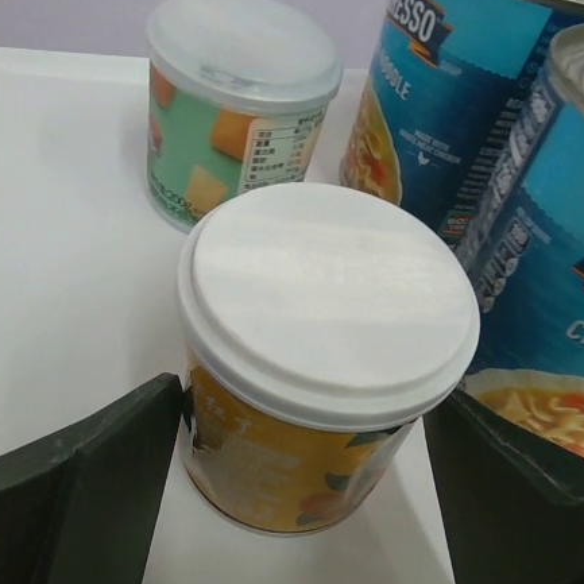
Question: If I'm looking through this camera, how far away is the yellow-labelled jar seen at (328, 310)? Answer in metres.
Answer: 0.102 metres, roughly.

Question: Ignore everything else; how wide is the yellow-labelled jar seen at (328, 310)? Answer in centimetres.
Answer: It measures about 5.6 centimetres.

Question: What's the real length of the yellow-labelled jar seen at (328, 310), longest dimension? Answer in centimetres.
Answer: I make the yellow-labelled jar seen at (328, 310) about 8.9 centimetres.

